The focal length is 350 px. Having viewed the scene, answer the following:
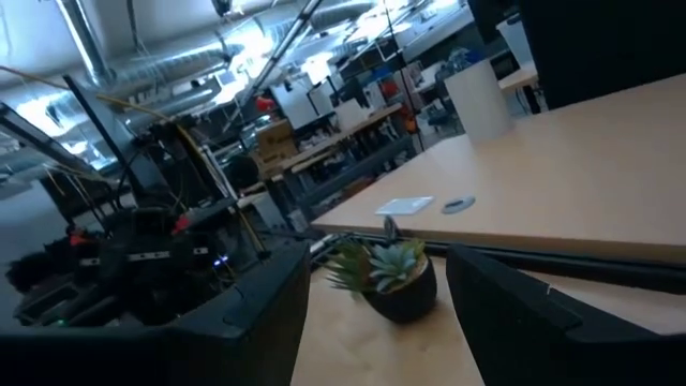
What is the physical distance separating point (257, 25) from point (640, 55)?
4625 millimetres

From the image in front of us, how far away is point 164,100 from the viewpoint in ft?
14.740

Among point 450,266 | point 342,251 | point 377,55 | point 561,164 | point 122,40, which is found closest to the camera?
point 450,266

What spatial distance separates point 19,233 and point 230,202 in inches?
184.73

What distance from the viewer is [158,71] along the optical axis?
406.3cm

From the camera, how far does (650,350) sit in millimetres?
43

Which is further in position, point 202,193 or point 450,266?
point 202,193

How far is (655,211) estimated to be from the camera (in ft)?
1.312

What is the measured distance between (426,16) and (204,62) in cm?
333.2

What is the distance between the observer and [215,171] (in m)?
1.348

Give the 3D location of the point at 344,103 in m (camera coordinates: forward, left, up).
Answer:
(2.709, 0.011, 0.711)

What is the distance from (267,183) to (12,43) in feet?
9.259

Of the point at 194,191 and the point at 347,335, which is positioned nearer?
the point at 347,335

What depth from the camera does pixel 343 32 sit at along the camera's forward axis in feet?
18.002

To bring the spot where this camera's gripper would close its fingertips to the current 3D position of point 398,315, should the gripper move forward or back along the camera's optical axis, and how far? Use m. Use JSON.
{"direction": "forward", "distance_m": 0.322}

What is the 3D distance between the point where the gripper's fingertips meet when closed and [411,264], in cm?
31.2

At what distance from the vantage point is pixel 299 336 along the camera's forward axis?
9.2 cm

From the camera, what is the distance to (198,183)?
4.296 ft

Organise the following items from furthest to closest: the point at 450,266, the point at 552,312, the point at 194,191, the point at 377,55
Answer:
the point at 377,55
the point at 194,191
the point at 450,266
the point at 552,312

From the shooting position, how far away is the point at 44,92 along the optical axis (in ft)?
12.272

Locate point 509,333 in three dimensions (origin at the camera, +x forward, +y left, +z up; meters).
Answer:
(0.073, -0.034, -0.029)

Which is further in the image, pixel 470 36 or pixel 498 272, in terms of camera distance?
pixel 470 36

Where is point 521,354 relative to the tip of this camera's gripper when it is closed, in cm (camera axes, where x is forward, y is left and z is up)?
(-4.0, -2.4, -1.3)

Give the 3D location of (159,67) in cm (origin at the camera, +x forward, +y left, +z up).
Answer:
(406.8, 219.7, 150.6)

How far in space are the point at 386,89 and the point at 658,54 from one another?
4.586 meters

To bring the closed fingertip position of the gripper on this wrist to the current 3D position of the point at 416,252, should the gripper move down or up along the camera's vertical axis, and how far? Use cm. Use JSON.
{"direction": "down", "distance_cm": 5.2}

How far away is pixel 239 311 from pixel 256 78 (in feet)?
18.327
